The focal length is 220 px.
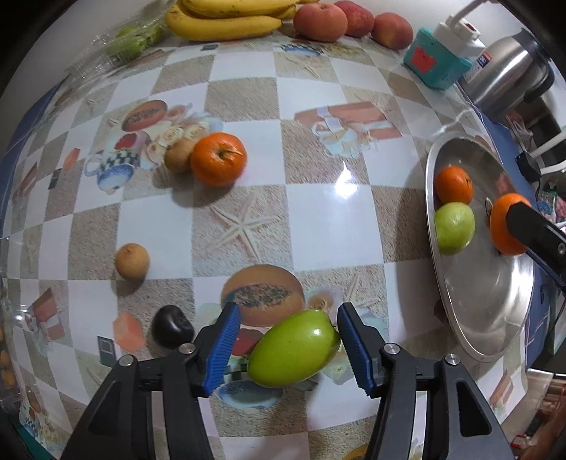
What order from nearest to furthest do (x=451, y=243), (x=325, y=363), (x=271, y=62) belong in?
(x=325, y=363)
(x=451, y=243)
(x=271, y=62)

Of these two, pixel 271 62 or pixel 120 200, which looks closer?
pixel 120 200

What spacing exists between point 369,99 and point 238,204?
176 millimetres

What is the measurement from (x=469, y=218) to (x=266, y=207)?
6.39 inches

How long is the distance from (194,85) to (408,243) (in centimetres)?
24.7

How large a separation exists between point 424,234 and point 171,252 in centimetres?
19.7

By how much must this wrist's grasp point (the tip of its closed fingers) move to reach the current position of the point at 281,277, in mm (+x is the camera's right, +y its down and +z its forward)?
(-3, -16, 9)

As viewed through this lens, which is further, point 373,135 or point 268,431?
point 373,135

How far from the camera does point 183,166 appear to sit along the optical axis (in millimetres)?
130

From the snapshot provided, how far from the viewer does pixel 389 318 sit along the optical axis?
0.142 meters

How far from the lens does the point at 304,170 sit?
154mm

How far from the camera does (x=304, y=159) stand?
6.11 inches

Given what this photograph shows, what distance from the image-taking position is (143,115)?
148 mm

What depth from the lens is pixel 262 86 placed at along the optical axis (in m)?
0.162

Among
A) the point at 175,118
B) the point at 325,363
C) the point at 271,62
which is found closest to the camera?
the point at 325,363

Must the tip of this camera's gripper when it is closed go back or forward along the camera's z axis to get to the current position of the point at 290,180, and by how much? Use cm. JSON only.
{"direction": "forward", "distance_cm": 2.1}

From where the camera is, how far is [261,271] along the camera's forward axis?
0.455 feet

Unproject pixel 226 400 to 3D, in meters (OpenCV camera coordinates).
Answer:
(-0.041, 0.104, 0.119)

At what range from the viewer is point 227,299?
0.437ft

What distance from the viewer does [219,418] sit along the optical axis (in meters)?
0.116

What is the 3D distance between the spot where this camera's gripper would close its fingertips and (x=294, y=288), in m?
0.014

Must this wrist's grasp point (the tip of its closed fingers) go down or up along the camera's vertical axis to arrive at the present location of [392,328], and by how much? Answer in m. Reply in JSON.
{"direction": "down", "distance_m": 0.024}

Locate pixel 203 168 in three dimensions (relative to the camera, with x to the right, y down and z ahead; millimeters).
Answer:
(-51, -49, 119)

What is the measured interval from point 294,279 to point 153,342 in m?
0.109

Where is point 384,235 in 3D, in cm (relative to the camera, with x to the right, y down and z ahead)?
(7.4, -1.0, 15.3)

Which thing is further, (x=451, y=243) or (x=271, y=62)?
(x=271, y=62)

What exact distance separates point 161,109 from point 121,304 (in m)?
0.176
